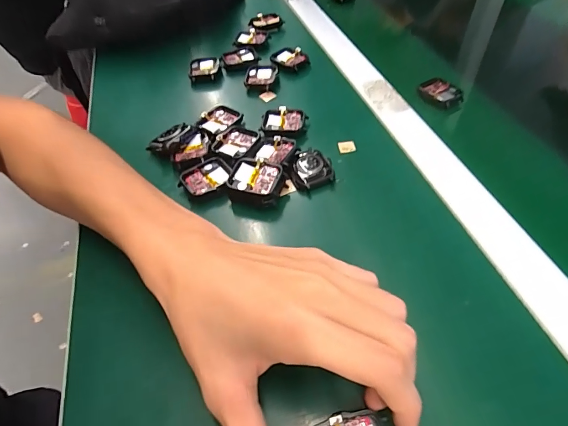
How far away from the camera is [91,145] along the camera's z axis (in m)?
0.299

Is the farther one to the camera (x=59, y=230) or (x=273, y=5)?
(x=59, y=230)

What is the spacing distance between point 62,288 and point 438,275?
4.072ft

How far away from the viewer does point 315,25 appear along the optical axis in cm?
59.5

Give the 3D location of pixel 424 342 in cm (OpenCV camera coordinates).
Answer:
(9.1, 8.4, 23.0)

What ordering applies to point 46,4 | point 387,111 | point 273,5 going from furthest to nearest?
point 46,4
point 273,5
point 387,111

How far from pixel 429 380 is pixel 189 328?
0.145m

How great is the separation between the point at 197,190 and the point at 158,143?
76 millimetres

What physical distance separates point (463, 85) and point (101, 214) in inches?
36.18

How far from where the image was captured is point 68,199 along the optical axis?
0.896 ft

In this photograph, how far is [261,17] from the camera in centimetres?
53.5

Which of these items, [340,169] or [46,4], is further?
[46,4]

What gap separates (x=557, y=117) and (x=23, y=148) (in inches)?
50.34

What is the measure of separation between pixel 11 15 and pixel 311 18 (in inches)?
29.41

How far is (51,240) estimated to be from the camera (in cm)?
127.5

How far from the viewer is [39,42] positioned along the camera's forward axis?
0.900m

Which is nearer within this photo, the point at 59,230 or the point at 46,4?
the point at 46,4

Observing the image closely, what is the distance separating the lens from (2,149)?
0.978 feet

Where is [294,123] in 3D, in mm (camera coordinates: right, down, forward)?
(12, -92, 377)

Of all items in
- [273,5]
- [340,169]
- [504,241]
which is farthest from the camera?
[273,5]

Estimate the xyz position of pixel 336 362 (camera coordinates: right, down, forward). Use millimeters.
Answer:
(24, 70, 167)

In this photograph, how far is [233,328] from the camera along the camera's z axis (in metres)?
0.185

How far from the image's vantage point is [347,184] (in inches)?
12.84
